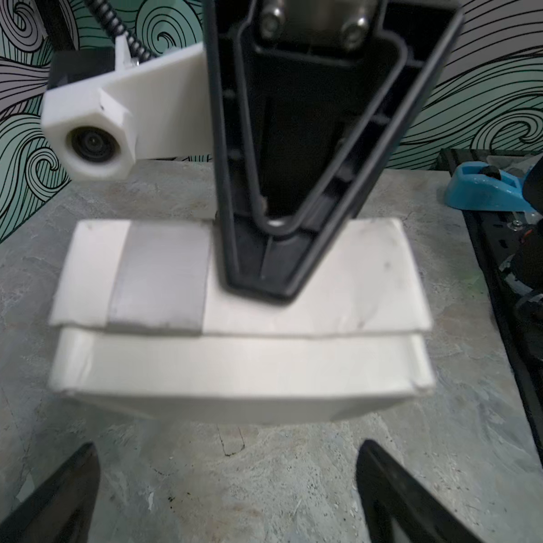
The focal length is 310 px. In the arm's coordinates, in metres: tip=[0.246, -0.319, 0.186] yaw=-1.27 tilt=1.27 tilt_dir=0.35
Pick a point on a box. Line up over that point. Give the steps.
Box: pixel (241, 372)
Where the gripper would land: (228, 448)
Gap right in the image: about 0.010 m
Gap up in the image: about -0.002 m
Image right, in the arm's axes = (cos(yaw), sin(yaw)) = (cos(-1.27), sin(-1.27)) = (0.296, -0.955)
Image up, in the arm's axes = (-sin(yaw), cos(yaw)) = (0.955, 0.296)
Move = gap right * image right + gap up * image up = 0.010 * (0.296, -0.955) + (-0.002) * (0.955, 0.296) = (0.001, -0.010) m
New position = tip + move = (0.246, -0.319) + (0.001, -0.010) = (0.247, -0.329) m
Distance to move = sqrt(0.001^2 + (-0.010)^2) = 0.010 m
Lined up to begin with (within 0.02 m)? 0.010 < 0.02, so yes
